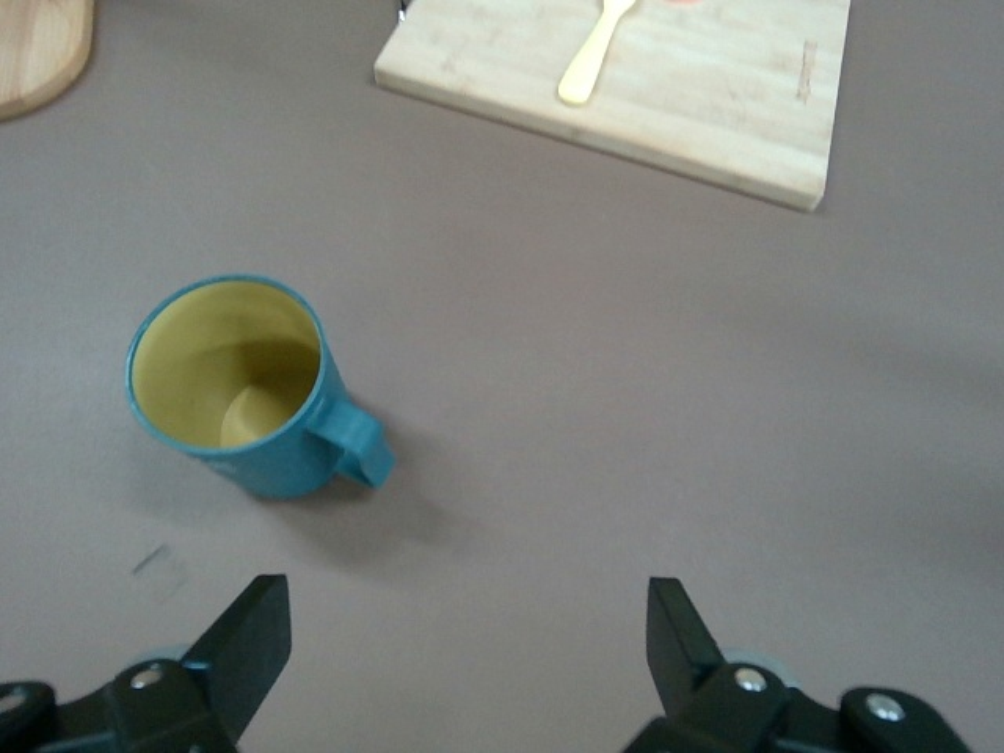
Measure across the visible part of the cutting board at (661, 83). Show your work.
True size ≈ 33.3 cm
Edge pixels: (385, 48), (835, 106)
Size in the image = sqrt((835 - 385)^2 + (106 - 48)^2) = 454 px
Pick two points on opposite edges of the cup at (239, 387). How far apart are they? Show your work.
True size ≈ 11.3 cm
Edge pixels: (182, 290), (301, 493)
Size in the image = sqrt((301 - 182)^2 + (493 - 290)^2) = 235 px
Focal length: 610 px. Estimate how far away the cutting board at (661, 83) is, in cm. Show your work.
Distance from the camera = focal length * true size / size in the image = 610 * 33.3 / 454 = 44.7 cm
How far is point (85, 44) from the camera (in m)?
0.44
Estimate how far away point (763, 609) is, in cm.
31.7
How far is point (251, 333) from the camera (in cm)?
30.5
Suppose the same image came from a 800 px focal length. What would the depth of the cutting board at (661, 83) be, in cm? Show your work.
Distance from the camera = focal length * true size / size in the image = 800 * 33.3 / 454 = 58.7 cm
